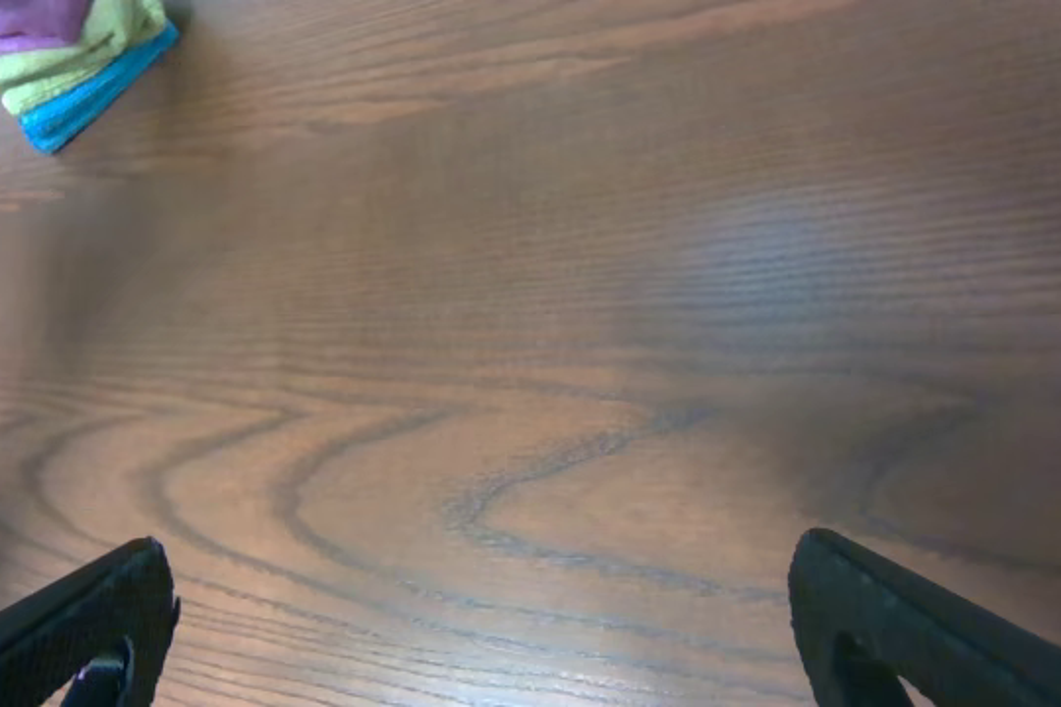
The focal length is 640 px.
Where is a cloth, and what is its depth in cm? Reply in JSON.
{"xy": [52, 124], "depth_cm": 50.7}
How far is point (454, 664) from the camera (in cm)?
24.4
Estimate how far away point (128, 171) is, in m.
0.474
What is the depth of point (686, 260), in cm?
26.3
